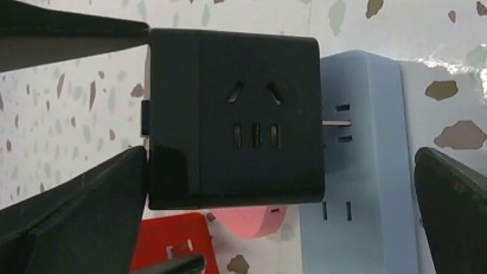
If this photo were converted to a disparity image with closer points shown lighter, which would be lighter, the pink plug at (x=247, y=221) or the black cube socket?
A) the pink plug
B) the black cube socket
B)

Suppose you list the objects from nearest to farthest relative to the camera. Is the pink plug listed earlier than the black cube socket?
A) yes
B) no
B)

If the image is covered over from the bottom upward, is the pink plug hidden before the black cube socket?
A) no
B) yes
B)

